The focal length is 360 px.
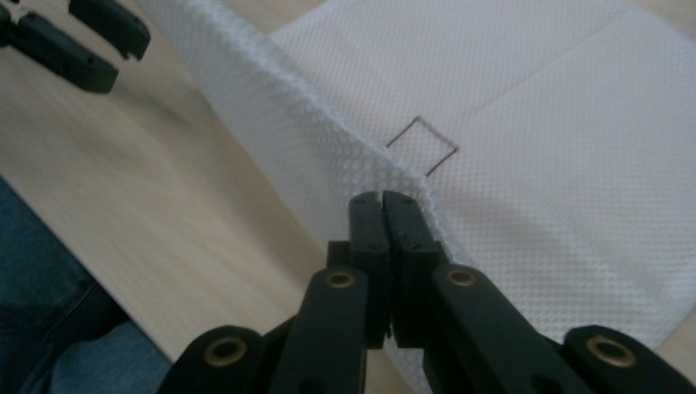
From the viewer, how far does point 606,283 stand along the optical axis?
0.605 ft

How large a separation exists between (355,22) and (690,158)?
0.762 ft

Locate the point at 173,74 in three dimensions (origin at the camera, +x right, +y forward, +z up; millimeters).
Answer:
(-125, 254, 87)

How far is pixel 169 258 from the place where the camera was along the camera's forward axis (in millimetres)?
197

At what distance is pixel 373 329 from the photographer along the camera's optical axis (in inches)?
3.07

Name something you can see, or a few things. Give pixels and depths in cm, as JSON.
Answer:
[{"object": "thin dark stitched square", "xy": [421, 145], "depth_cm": 21.8}, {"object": "white cloth", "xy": [526, 105], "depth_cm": 23.3}]

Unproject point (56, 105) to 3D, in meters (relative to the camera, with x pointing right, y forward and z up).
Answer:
(-0.201, 0.245, 0.063)

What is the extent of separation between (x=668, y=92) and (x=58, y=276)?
45.8 centimetres

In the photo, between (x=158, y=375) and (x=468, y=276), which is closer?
(x=468, y=276)

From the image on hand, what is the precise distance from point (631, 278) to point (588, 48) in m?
0.162

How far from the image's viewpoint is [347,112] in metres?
0.233

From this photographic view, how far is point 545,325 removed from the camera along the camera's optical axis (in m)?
0.178

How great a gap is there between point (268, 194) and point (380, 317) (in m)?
0.148

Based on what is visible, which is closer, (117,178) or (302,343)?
(302,343)

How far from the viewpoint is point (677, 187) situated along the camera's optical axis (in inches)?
8.08

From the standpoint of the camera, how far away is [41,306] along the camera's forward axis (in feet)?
0.874

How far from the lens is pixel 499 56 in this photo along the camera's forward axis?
248mm
